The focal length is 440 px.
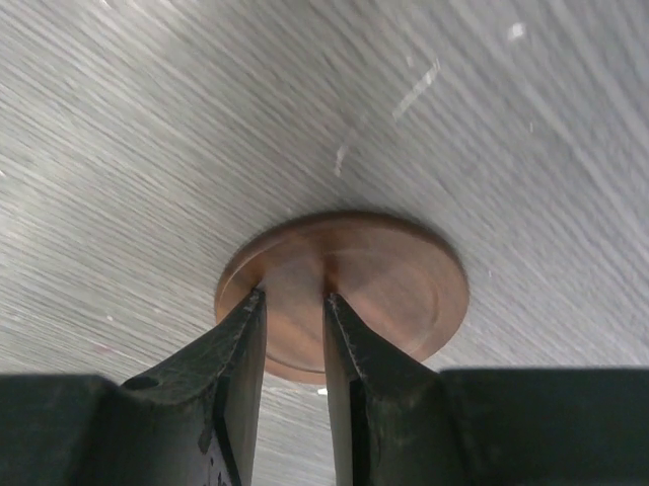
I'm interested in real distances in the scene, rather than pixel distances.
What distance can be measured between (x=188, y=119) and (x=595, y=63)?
3.96 inches

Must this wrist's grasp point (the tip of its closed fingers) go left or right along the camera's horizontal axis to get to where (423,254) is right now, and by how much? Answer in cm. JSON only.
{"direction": "right", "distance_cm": 4.2}

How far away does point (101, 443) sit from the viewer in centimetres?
3.4

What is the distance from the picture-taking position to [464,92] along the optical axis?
0.111m

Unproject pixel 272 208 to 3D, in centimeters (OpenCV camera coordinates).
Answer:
(-1.6, -1.0, 13.1)

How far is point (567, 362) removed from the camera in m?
0.200

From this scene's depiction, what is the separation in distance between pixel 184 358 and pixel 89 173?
0.065 meters

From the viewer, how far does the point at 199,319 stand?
6.46 inches

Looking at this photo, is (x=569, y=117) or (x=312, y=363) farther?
(x=312, y=363)

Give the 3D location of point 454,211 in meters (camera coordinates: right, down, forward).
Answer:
(0.040, -0.010, 0.137)

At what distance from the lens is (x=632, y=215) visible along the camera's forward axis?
0.468 feet

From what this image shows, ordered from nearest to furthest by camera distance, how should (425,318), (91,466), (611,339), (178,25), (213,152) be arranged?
(91,466) < (178,25) < (213,152) < (425,318) < (611,339)

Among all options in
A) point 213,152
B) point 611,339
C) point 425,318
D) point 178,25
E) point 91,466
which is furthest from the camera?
point 611,339

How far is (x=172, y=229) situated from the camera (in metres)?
0.134

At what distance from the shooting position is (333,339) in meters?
0.099

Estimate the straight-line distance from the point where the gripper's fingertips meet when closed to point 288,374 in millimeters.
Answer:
49

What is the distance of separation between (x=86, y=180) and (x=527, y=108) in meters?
0.120

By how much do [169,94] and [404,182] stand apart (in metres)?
0.067

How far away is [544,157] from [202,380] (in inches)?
4.26

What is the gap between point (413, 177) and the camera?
5.00 inches

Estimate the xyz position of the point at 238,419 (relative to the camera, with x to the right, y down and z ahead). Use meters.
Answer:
(-0.017, 0.035, 0.084)

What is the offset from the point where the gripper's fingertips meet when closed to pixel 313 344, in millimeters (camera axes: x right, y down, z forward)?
(7, 20, 22)

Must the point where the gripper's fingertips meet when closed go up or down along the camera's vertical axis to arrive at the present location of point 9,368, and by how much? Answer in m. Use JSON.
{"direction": "down", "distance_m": 0.034}

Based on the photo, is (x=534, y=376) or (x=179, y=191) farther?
(x=179, y=191)

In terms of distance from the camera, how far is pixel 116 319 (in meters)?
0.161

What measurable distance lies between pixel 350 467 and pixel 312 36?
0.088 meters

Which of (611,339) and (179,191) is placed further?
(611,339)
